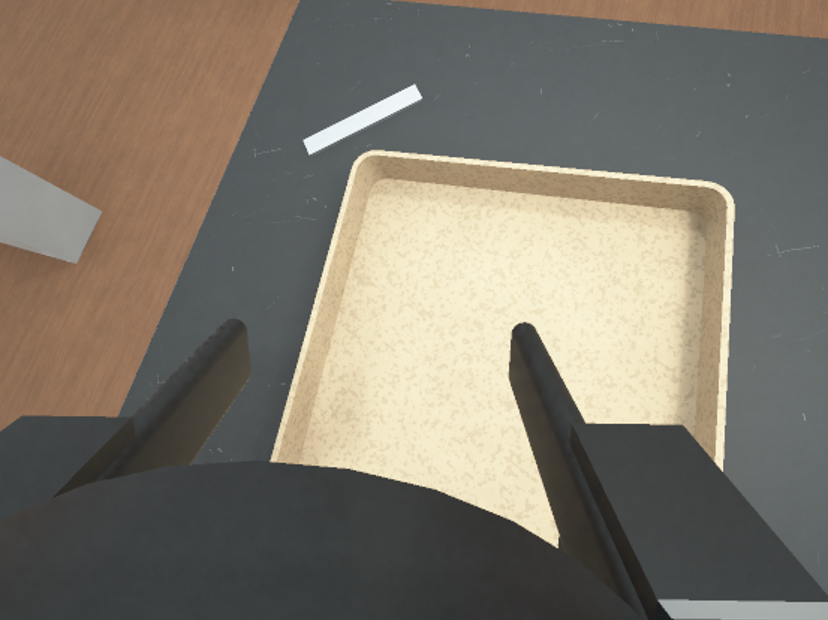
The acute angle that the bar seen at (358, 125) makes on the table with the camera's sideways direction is 24 degrees.
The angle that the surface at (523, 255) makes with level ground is 0 degrees.
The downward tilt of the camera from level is 72 degrees.
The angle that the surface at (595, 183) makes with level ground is 89 degrees.
